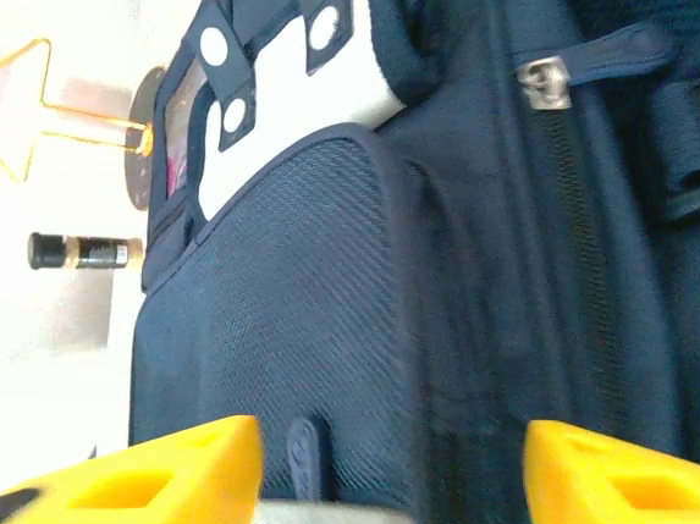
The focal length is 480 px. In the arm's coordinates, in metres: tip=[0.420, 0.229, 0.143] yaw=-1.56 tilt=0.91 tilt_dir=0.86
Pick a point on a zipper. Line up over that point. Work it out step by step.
Zipper: pixel (639, 49)
Where the gripper would land: (461, 425)
Offset right in the image: about 0.033 m
Offset up in the image: about 0.091 m
Image right, in the arm's axes = (cos(yaw), sin(yaw)) = (cos(-1.56), sin(-1.56)) = (0.011, -1.000)
Image up, in the arm's axes = (-sin(yaw), cos(yaw)) = (1.000, 0.011)
Move = offset right * image right + offset up * image up = 0.033 * (0.011, -1.000) + 0.091 * (1.000, 0.011) = (0.091, -0.032) m
Goal = tip + move = (0.420, 0.229) + (0.091, -0.032) = (0.511, 0.197) m
Distance to move = sqrt(0.091^2 + (-0.032)^2) = 0.096 m
Lined up before the move (within 0.02 m)? 0.096 >= 0.02, so no
